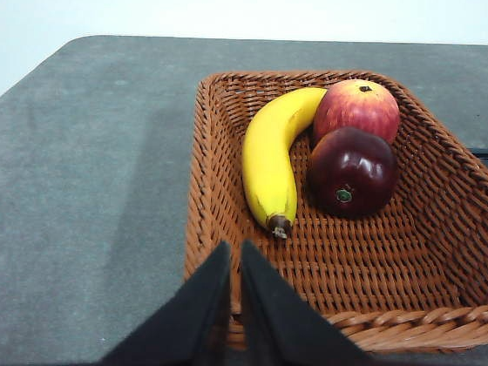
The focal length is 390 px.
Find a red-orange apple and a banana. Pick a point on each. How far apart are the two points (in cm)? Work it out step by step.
Red-orange apple: pixel (356, 109), depth ≈ 31.5 cm
Banana: pixel (271, 158), depth ≈ 29.0 cm
Gap in the image plane ≈ 8.0 cm
Depth gap = 31.5 - 29.0 = 2.5 cm
Straight-line distance = sqrt(gap in the image plane^2 + depth gap^2) = sqrt(8.0^2 + 2.5^2) = 8.4 cm
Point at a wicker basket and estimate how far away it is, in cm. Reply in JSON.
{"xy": [212, 209], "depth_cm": 22.5}
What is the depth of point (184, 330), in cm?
7.5
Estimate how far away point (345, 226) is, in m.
0.289
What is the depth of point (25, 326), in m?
0.225
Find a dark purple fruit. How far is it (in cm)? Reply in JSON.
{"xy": [353, 172], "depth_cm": 26.9}
